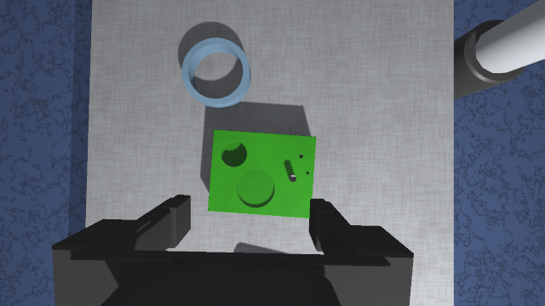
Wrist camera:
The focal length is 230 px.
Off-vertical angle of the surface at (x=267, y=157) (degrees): 90 deg
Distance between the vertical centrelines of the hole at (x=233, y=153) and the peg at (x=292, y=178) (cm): 8.2 centimetres
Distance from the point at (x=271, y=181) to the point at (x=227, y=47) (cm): 19.5 centimetres
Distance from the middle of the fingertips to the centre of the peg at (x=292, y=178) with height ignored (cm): 3.8 centimetres
